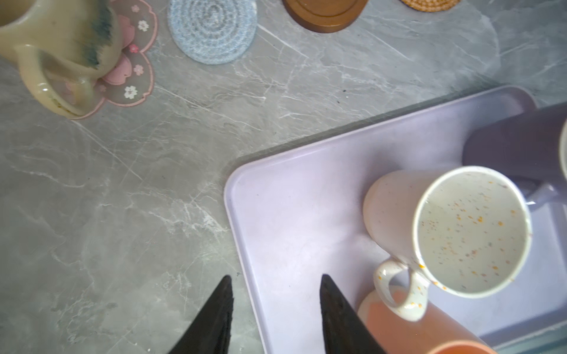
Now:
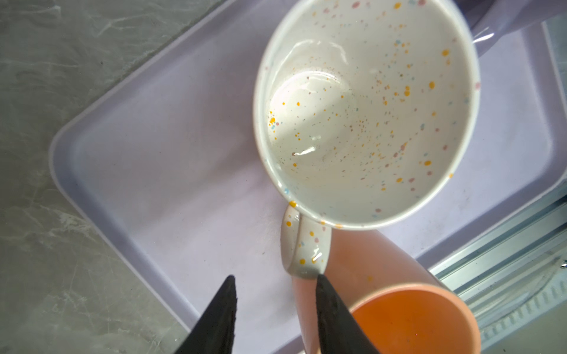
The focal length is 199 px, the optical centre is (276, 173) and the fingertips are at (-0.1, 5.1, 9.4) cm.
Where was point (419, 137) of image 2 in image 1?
[487, 250]
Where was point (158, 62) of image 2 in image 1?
[314, 146]
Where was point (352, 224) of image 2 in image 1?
[452, 290]
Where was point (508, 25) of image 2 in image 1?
[545, 200]
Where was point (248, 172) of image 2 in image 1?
[343, 229]
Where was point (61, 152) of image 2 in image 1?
[234, 177]
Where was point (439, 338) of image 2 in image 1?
out of view
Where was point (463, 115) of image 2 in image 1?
[521, 248]
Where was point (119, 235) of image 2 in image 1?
[241, 245]
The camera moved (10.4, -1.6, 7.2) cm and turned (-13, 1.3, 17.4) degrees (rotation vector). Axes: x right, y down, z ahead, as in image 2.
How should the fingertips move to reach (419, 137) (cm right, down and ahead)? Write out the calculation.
Same point in image 1: (487, 250)
Lens distortion: small
Corrected for the turn = (487, 250) rotated by (13, -1.3, -17.4) degrees = (479, 140)
Parallax in x = 479 − 419 = 60 px
Pixels from centre = 479 − 276 = 203 px
Depth = (focal length × move right − pixels from centre × move ahead) / parallax = (199 × 10.4 − 203 × 7.2) / 60 = (2069.6 − 1461.6) / 60 = 608 / 60 = 10.1 cm
Right of the camera ≈ 7.3 cm
Down from the camera ≈ -1.7 cm
From the fingertips = (right, down, depth) − fingertips = (7.3, -1.7, 10.1) − (-0.1, 5.1, 9.4) = (7.4, -6.8, 0.7) cm
Between the fingers? no
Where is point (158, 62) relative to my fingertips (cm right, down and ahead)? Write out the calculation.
Same point in image 1: (314, 146)
Lens distortion: small
Corrected for the turn = (314, 146) rotated by (13, -1.3, -17.4) degrees = (294, 88)
Parallax in x = 294 − 158 = 136 px
Pixels from centre = 294 − 276 = 18 px
Depth = (focal length × move right − pixels from centre × move ahead) / parallax = (199 × 10.4 − 18 × 7.2) / 136 = (2069.6 − 129.6) / 136 = 1940 / 136 = 14.3 cm
Right of the camera ≈ -8.5 cm
Down from the camera ≈ -7.4 cm
From the fingertips = (right, down, depth) − fingertips = (-8.5, -7.4, 14.3) − (-0.1, 5.1, 9.4) = (-8.4, -12.5, 4.9) cm
Between the fingers? no
